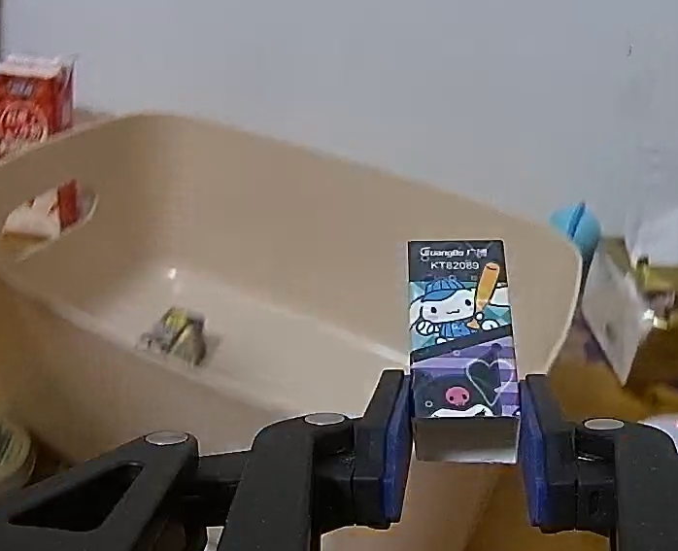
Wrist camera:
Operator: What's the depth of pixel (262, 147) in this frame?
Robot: 43.8 centimetres
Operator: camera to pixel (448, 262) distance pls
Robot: 15.5 centimetres
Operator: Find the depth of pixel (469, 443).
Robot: 13.1 centimetres
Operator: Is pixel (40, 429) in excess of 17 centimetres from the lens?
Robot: Yes
